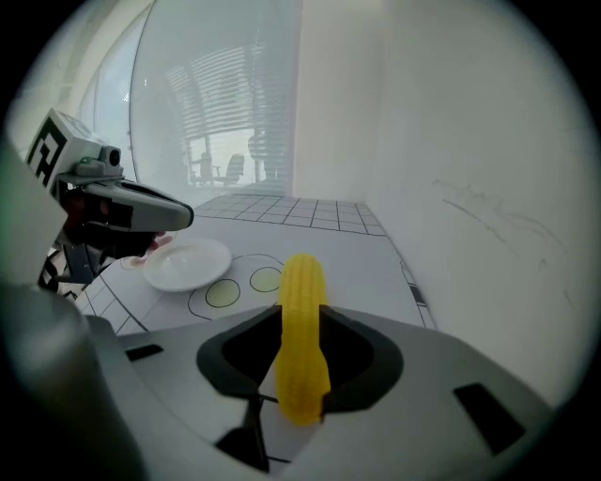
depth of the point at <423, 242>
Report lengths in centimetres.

Estimated at 18.2cm.

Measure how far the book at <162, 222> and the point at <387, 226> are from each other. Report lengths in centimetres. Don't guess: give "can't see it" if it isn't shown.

can't see it

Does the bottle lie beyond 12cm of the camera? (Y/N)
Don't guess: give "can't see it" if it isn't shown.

can't see it

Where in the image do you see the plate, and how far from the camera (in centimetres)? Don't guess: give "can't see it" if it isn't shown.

<187, 263>, 20.1cm

